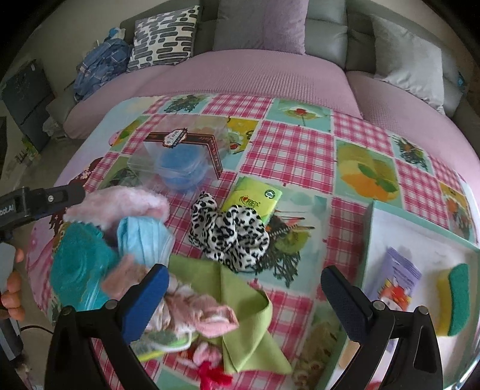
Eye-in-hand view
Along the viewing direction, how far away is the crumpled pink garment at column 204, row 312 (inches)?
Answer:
I'd estimate 4.8 inches.
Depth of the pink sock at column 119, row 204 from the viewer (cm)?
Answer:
About 15.3 centimetres from the camera.
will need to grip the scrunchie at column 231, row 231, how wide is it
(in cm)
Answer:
Best guess: 5.2 centimetres.
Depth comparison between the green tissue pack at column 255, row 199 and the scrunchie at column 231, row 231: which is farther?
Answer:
I think the green tissue pack.
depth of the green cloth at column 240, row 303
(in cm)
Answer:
It's 14.9 centimetres away.
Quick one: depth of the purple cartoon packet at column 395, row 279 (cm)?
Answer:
13.4 centimetres from the camera.
